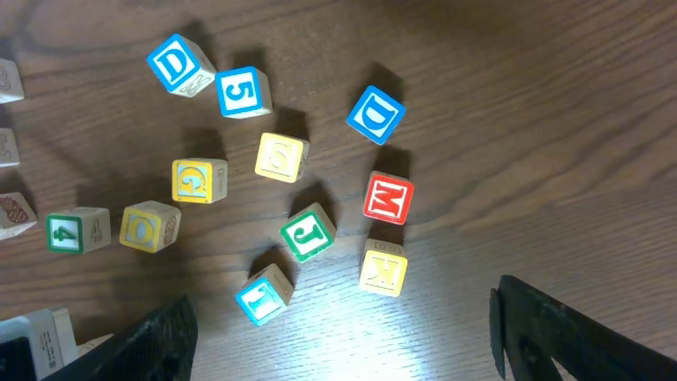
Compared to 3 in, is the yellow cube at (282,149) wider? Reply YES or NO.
NO
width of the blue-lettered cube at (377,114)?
1.2 in
